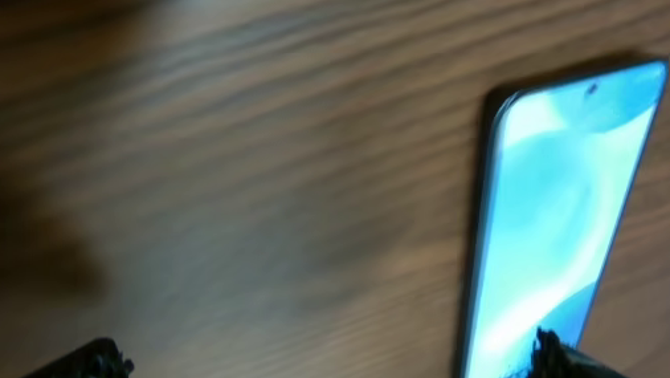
Operator: Where along the depth axis is the spot at [587, 137], counting from the camera?
Robot: 5.7 inches
Operator: Please estimate how far the spot at [587, 137] lies from the spot at [322, 78].
Robot: 3.8 inches
Operator: Does the spot at [322, 78] or the spot at [574, 65] sit farther from the camera?
Robot: the spot at [574, 65]
Operator: Tell me how far into the scene the spot at [178, 177] sits, measured from the camera.
Robot: 3.9 inches
Operator: The spot at [427, 174] vs the spot at [227, 5]: is the first one nearer the camera? Yes or no?
Robot: no
Operator: How distant is the spot at [427, 174] from the spot at [574, 65]?
Robot: 2.4 inches
Operator: I want to know how far the spot at [178, 177] is from the spot at [466, 187].
Robot: 3.6 inches
Operator: Give me the range from the camera to the spot at [466, 187].
Robot: 5.6 inches
